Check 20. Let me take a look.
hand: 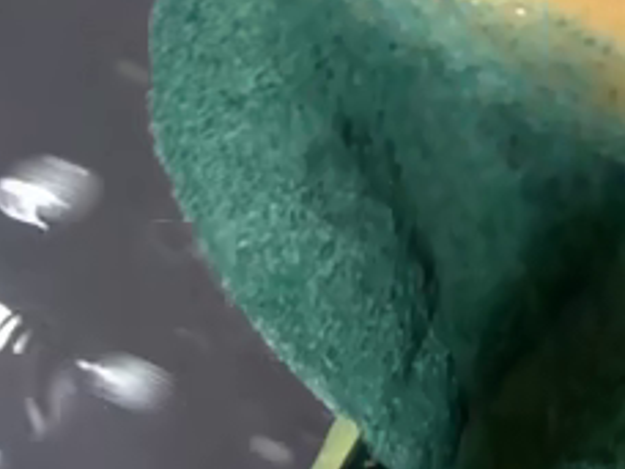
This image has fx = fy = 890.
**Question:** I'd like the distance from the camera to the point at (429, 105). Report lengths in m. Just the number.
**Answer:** 0.077

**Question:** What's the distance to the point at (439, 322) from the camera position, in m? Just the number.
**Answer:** 0.079

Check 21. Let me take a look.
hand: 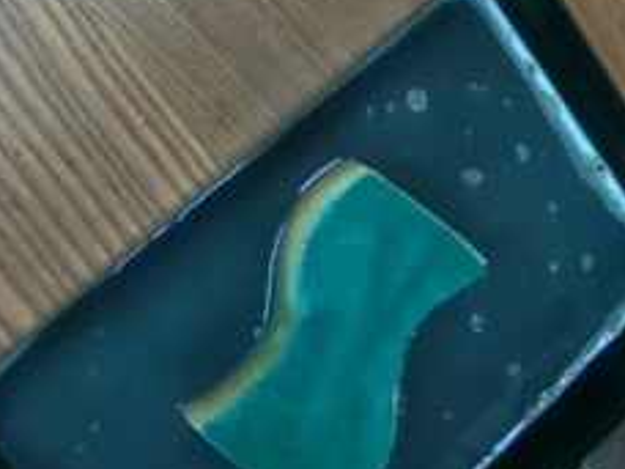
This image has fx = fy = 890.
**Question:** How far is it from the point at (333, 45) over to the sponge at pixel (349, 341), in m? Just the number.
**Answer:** 0.111

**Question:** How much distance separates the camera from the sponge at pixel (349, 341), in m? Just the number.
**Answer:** 0.332

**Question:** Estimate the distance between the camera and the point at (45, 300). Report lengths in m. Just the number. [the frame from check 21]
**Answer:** 0.330

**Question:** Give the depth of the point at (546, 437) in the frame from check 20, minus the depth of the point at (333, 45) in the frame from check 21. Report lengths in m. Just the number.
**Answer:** -0.261

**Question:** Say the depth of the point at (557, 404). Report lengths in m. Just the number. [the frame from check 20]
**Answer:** 0.076

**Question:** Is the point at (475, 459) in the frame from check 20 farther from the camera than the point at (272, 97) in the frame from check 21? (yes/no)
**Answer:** No

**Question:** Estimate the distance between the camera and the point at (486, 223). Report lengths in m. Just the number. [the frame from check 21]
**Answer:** 0.364

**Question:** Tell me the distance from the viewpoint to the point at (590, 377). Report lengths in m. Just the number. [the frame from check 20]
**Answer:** 0.076

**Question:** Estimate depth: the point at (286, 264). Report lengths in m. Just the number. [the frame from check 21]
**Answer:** 0.340

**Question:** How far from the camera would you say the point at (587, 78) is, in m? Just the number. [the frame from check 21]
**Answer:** 0.354

